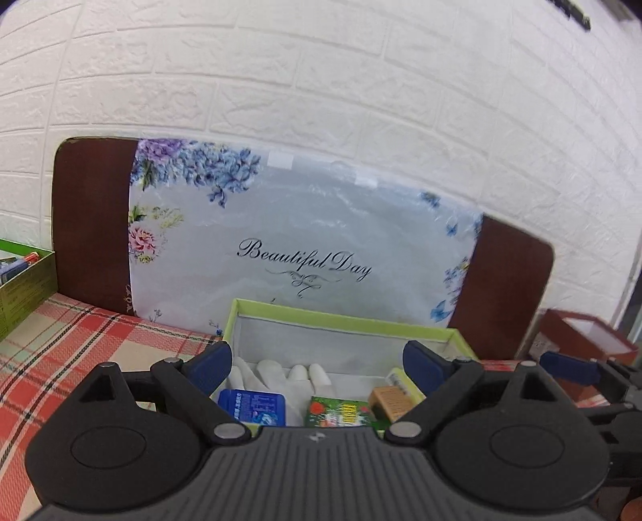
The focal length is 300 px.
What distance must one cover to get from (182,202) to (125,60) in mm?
244

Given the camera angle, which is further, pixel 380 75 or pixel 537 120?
pixel 537 120

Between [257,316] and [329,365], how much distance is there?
0.108 m

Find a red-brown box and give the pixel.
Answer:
(582, 337)

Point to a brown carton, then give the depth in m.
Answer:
(391, 401), 0.280 m

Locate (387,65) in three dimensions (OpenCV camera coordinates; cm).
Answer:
(9.2, -27.3, 31.7)

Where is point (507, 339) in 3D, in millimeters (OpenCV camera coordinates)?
(358, 128, 468)

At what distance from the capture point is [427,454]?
2.02 inches

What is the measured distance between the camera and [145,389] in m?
0.081

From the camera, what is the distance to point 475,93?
33.5 centimetres

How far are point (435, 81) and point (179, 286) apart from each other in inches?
17.81

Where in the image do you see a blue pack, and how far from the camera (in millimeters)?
[253, 407], 225 millimeters

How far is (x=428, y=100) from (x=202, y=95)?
0.299 m

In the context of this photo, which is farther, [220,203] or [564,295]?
[564,295]

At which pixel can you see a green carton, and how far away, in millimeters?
(341,413), 275 millimeters

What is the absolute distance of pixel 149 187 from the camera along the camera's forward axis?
322 millimetres

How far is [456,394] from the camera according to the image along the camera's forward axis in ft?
0.239

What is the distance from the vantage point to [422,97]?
33.6cm

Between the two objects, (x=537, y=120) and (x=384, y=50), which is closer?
(x=384, y=50)

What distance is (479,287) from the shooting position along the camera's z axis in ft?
1.384

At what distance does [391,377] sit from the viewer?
0.339 metres
